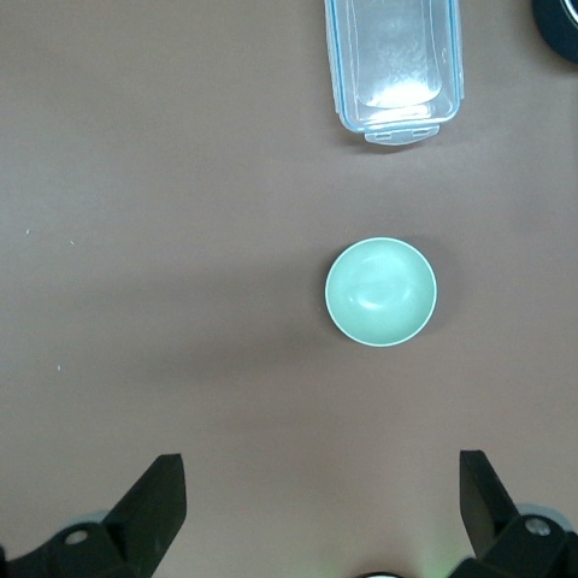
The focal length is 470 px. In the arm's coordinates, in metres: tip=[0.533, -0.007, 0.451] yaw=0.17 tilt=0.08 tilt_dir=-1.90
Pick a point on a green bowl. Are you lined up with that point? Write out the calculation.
Green bowl: at (381, 282)
Spot straight below the gripper: (354, 274)
Error right in the image ≈ 0.034 m
Error up in the image ≈ -0.012 m
Image right, in the arm's axes = (cos(yaw), sin(yaw)) = (cos(0.17), sin(0.17)) = (0.986, 0.169)
Image up, in the arm's axes = (-sin(yaw), cos(yaw)) = (-0.169, 0.986)
Move = error right × image right + error up × image up = 0.034 × (0.986, 0.169) + (-0.012) × (-0.169, 0.986) = (0.036, -0.006) m
New position = tip + move = (0.533, -0.007) + (0.036, -0.006) = (0.569, -0.013) m
Distance to move = √(0.036² + (-0.006)²) = 0.036 m
Lined up (within 0.02 m)? 0.036 ≥ 0.02, so no
